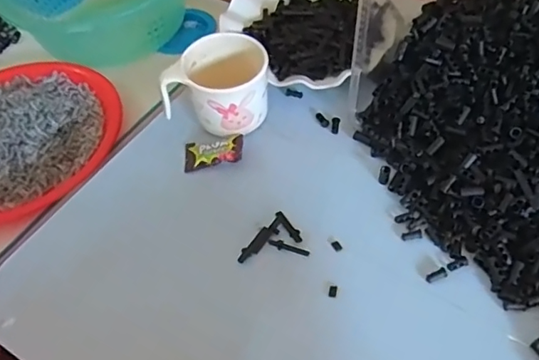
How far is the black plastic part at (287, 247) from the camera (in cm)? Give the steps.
Edge pixels: (269, 240), (308, 256)
True size ≈ 3.4 cm
Apparent size = √((308 - 269)² + (256 - 240)²) = 42 px
Focal length ≈ 540 px
Depth = focal length · true size / apparent size = 540 · 3.4 / 42 = 43.7 cm
